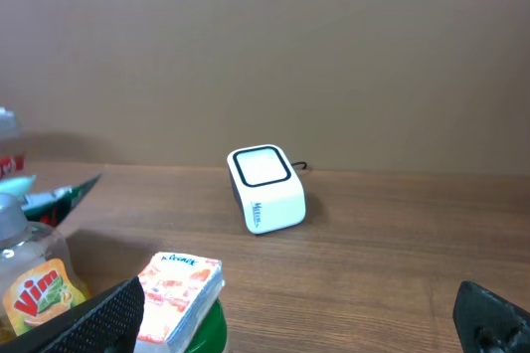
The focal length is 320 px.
(1) How far does the bottle at pixel (x=34, y=286) lie from the point of view of this shot in millimetres? Number only.
Solution: 233
(2) Looking at the gripper, is the bottle at pixel (x=34, y=286) off to its left or its right?
Solution: left
